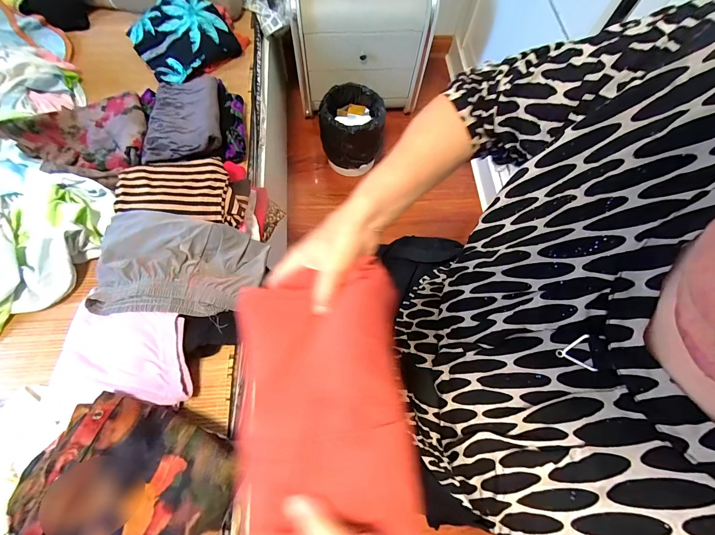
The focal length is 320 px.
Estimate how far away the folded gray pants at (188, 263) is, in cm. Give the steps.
Edge pixels: (97, 262), (267, 264)
Physical size ≈ 31.5 cm
Apparent size = √((267 − 97)² + (264 − 262)²) = 170 px
Depth = focal length × physical size ÷ apparent size = 320 × 31.5 ÷ 170 = 59.3 cm
